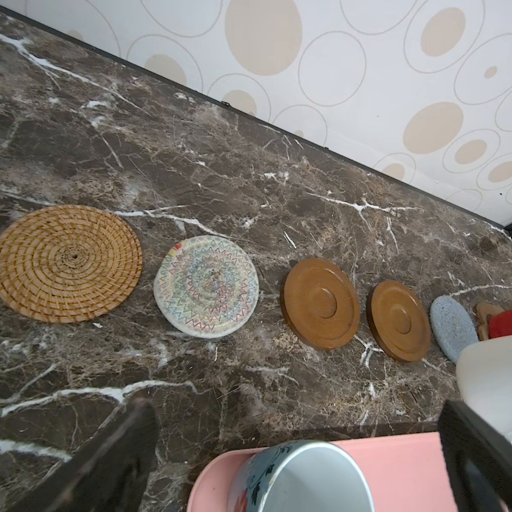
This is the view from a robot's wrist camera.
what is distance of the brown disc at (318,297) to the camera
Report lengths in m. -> In camera coordinates, the brown disc at (318,297) has a depth of 0.358 metres.
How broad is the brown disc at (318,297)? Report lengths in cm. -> The width across the brown disc at (318,297) works out to 10.8 centimetres.
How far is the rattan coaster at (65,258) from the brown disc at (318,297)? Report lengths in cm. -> The actual distance between the rattan coaster at (65,258) and the brown disc at (318,297) is close to 25.6 centimetres.
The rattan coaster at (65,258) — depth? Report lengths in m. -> The distance from the camera to the rattan coaster at (65,258) is 0.250 metres.
